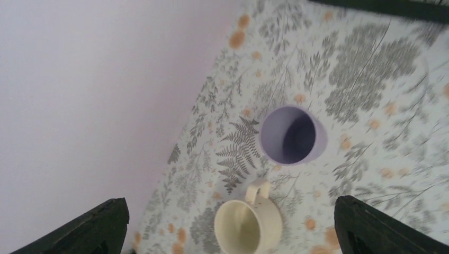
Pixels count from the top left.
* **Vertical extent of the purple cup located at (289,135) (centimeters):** 10.5
